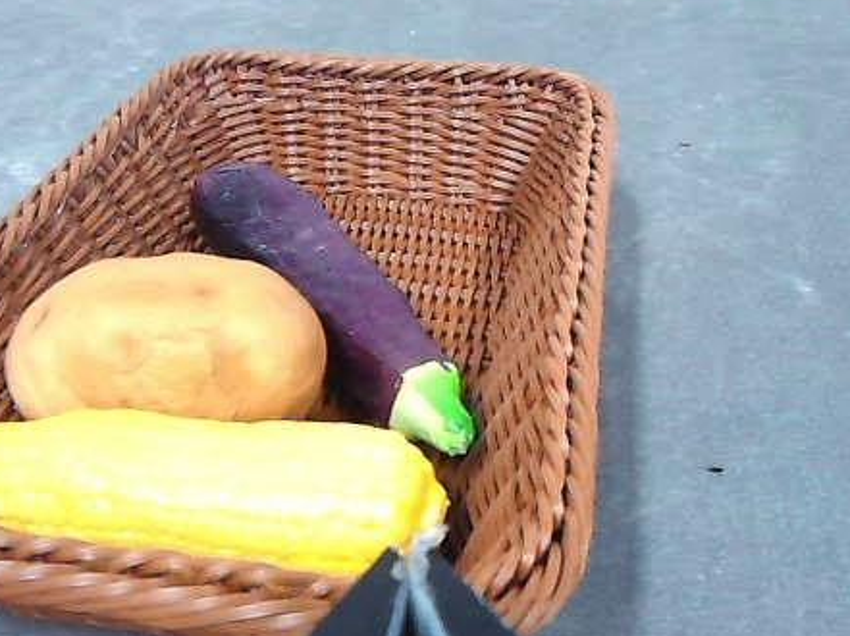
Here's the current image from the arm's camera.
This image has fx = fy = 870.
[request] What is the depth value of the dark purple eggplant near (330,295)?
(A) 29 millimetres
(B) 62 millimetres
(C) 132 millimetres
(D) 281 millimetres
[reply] D
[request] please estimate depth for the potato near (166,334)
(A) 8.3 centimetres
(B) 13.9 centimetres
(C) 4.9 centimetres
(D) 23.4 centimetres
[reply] D
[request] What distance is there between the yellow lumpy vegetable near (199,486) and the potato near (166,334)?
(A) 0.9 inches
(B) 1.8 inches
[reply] B
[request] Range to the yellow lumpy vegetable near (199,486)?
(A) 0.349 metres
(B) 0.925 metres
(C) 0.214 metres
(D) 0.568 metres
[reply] C
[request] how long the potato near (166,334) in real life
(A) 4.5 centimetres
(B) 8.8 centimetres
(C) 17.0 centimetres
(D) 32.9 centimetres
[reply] B
